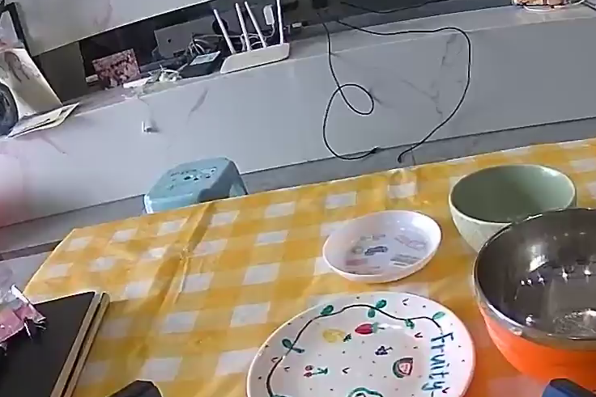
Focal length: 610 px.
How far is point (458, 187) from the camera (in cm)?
49.4
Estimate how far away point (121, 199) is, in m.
1.85
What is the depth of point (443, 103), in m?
1.69
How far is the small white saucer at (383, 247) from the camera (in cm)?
54.3
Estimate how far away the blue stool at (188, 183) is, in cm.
156.3
